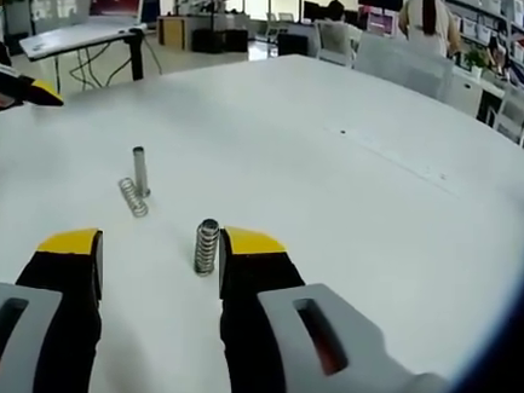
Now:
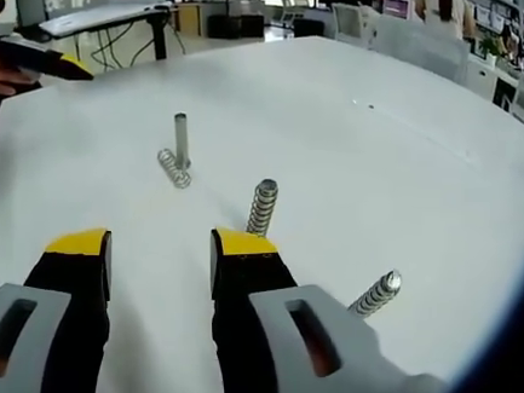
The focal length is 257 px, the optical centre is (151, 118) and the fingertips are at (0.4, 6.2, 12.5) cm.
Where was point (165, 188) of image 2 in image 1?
[125, 216]
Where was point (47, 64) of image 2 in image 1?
[20, 90]
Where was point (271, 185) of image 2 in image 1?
[213, 225]
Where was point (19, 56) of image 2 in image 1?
out of view
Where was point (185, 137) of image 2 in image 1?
[144, 168]
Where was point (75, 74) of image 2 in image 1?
[46, 100]
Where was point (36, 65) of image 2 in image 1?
[10, 91]
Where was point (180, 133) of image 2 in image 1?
[139, 165]
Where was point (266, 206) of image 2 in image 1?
[209, 243]
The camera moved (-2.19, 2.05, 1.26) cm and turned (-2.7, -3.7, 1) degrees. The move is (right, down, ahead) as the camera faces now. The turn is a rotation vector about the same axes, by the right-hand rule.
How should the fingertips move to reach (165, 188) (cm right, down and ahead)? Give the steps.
Same point in image 1: (125, 216)
Lens distortion: too large to triangulate
Depth by eye ≈ 23.9 cm
Right of the camera ≈ 1.3 cm
Down from the camera ≈ 6.7 cm
From the fingertips = (right, down, depth) - fingertips = (1.3, 6.7, 23.9) - (0.4, 6.2, 12.5) = (0.9, 0.5, 11.4) cm
If I closed now, would that point be between the fingertips? no
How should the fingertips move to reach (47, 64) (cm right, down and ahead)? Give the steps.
Same point in image 1: (20, 90)
Lens distortion: too large to triangulate
Depth by eye ≈ 27.3 cm
Right of the camera ≈ -11.9 cm
Down from the camera ≈ -6.2 cm
From the fingertips = (right, down, depth) - fingertips = (-11.9, -6.2, 27.3) - (0.4, 6.2, 12.5) = (-12.3, -12.4, 14.8) cm
If I closed now, would that point be between the fingertips? no
